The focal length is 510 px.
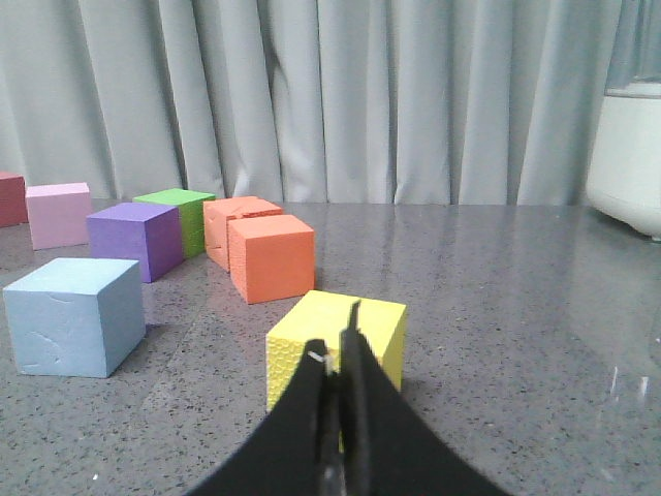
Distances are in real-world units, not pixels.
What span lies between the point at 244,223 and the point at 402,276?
161mm

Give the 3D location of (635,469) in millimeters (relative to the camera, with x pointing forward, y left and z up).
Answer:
(252, -152, -115)

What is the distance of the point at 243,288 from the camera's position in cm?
44.0

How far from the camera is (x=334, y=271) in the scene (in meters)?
0.510

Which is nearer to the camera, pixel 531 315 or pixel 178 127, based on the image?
pixel 531 315

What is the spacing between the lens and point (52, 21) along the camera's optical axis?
2.370ft

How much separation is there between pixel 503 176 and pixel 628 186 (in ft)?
0.616

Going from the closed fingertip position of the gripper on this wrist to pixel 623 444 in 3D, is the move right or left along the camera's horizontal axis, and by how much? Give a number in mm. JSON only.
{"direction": "right", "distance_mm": 152}

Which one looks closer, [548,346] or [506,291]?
[548,346]

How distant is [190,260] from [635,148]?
1.695 feet

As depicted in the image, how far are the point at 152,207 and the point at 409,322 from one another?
27.8cm

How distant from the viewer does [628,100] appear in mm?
605

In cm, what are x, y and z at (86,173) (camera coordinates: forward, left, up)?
(79.2, 37.2, 9.7)

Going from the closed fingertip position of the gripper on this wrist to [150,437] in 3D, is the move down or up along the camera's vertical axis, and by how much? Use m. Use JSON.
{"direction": "down", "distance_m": 0.075}

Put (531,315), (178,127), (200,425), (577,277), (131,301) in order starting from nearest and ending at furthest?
(200,425), (131,301), (531,315), (577,277), (178,127)

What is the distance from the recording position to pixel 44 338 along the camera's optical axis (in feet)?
1.057

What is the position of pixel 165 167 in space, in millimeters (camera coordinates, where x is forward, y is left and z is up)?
(782, 247, 104)

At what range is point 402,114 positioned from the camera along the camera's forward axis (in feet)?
2.421

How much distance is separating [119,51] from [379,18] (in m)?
0.367

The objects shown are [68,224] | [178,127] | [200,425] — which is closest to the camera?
[200,425]

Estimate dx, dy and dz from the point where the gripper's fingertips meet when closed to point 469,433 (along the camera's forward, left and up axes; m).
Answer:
(0.161, -0.074, -0.075)

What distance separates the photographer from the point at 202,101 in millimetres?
752

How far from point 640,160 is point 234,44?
0.539 meters

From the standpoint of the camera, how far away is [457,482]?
63 millimetres

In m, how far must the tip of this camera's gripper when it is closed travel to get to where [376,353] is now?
0.128

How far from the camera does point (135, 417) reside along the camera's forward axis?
0.288 metres

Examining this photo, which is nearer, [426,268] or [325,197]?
[426,268]
